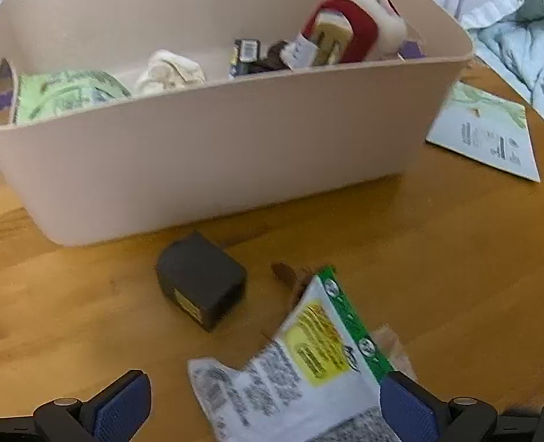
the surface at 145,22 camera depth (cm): 32
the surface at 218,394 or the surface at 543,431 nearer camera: surface at 543,431
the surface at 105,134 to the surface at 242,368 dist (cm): 14
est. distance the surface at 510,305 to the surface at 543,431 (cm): 22
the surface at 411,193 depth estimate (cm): 31
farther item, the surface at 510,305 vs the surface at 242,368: surface at 510,305
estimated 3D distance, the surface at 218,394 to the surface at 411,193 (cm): 20
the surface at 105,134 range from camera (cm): 18
